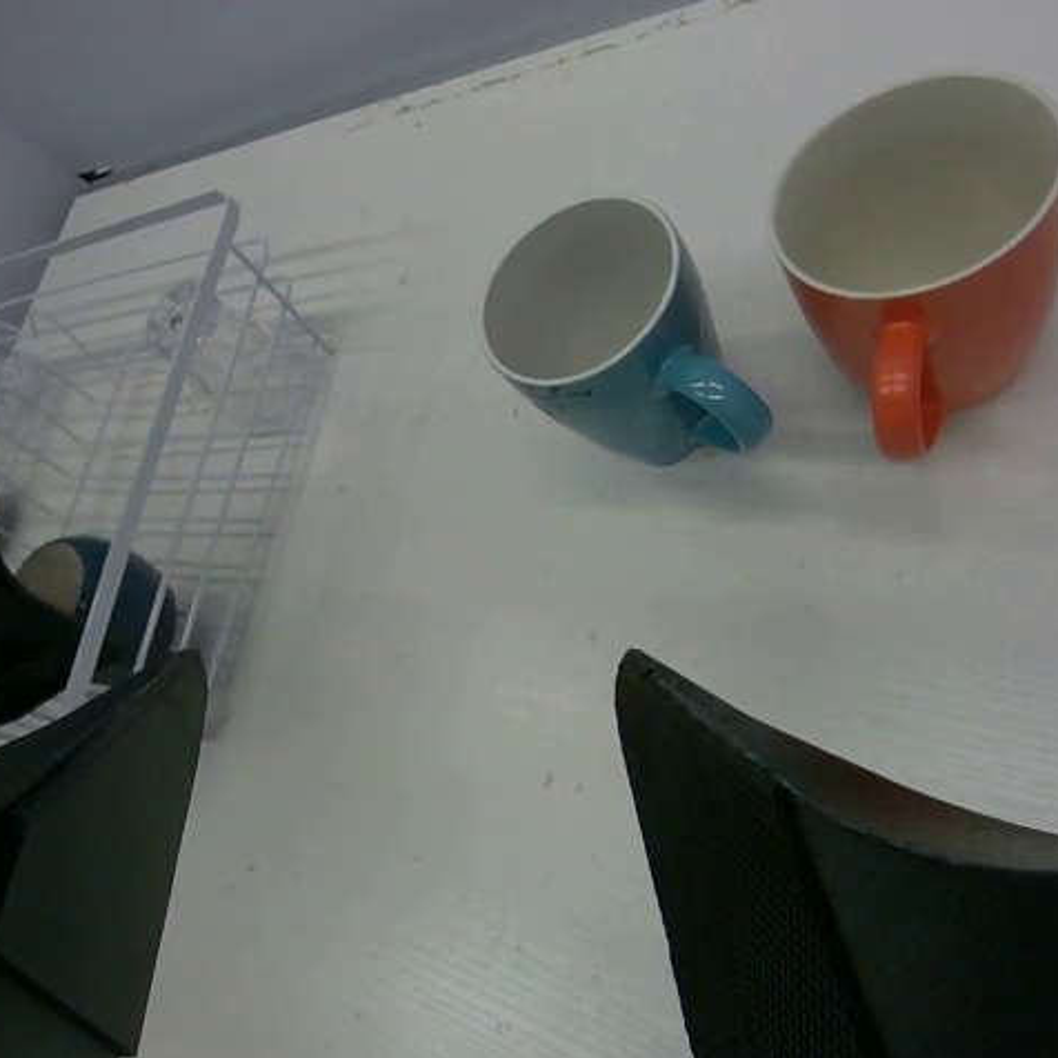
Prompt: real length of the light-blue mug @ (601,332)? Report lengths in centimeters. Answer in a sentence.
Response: It's 11.2 centimetres long.

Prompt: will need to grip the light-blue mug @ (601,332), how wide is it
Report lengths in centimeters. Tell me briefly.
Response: Around 7.0 centimetres, I'd say.

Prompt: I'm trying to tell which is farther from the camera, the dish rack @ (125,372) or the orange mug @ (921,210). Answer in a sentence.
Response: The dish rack is the more distant one.

